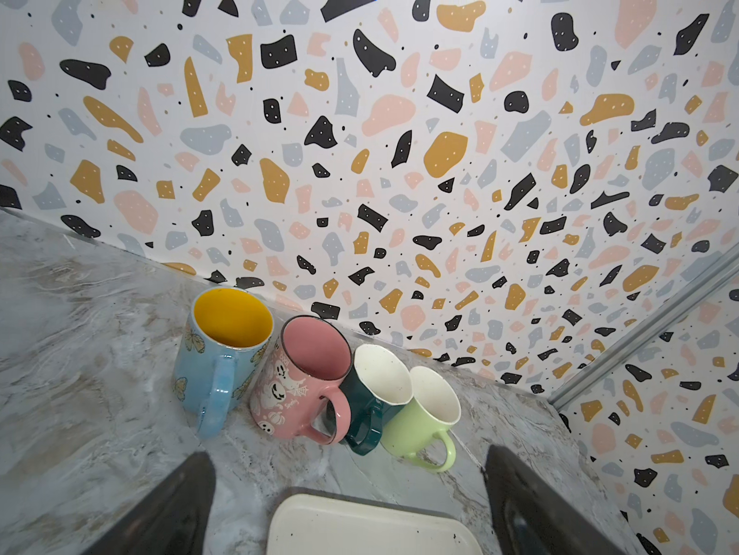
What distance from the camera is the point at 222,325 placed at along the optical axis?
0.348 meters

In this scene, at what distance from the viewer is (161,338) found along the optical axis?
37.8 cm

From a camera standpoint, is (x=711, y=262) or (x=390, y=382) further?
(x=711, y=262)

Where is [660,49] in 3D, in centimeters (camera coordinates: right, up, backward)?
(38.5, 28.3, -45.2)

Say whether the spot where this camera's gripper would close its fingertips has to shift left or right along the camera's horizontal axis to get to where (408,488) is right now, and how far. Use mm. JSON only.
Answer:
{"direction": "right", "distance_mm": 57}

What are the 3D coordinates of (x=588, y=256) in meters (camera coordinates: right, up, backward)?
(0.414, 0.035, -0.619)

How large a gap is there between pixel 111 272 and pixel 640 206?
85.2 centimetres

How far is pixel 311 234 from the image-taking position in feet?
1.678

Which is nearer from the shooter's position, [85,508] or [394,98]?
[85,508]

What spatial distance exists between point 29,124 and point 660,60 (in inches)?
32.56

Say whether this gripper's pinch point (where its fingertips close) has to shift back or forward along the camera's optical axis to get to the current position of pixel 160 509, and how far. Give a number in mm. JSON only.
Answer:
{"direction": "back", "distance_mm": 26}

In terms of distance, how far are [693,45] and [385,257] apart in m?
0.488

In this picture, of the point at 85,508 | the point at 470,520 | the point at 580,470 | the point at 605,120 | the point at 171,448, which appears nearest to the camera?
the point at 85,508

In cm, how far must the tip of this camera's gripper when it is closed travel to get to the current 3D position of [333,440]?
23.6

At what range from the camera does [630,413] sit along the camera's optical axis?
71.6cm

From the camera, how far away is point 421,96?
0.431 meters

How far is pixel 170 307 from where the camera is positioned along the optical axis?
1.370 ft

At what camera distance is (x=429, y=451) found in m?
0.476

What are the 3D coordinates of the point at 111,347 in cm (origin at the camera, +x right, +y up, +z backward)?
(-29.9, -7.5, -33.7)

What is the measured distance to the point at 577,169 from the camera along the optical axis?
0.523m

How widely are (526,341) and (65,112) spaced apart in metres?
0.873

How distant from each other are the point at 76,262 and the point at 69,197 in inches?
3.83

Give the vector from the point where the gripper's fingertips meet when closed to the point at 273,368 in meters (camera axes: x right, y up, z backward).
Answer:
(-0.098, -0.036, -0.232)

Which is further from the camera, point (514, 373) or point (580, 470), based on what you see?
point (514, 373)

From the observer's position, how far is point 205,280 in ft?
1.674

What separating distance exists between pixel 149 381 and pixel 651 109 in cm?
75.7

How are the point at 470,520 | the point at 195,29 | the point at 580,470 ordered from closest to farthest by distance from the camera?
the point at 195,29, the point at 470,520, the point at 580,470
